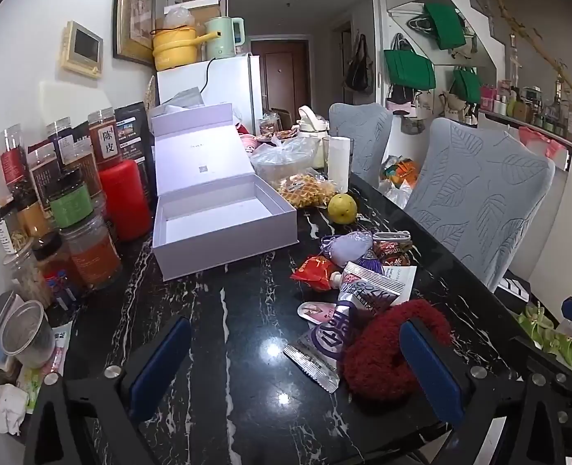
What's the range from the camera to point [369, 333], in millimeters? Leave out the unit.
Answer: 190
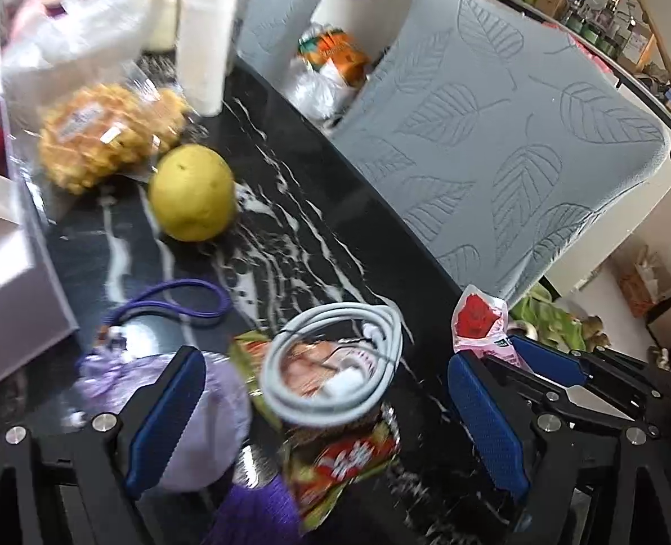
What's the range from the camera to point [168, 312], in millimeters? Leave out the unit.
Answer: 175
